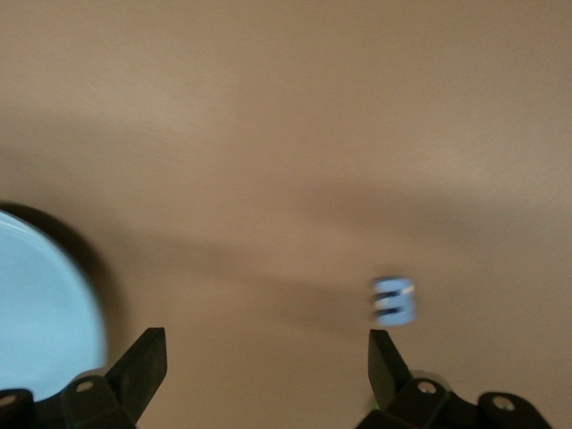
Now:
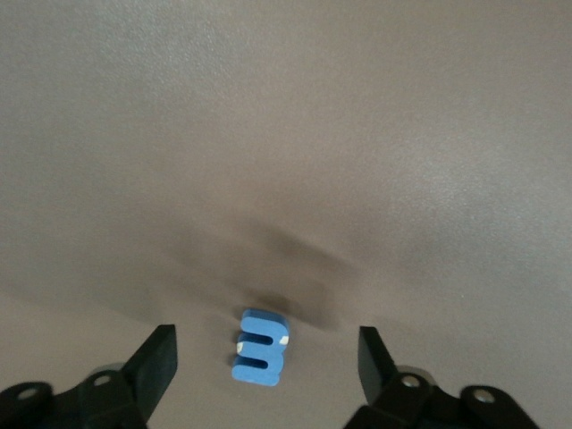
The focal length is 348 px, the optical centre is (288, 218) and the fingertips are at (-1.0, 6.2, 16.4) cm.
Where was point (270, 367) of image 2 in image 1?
[404, 310]
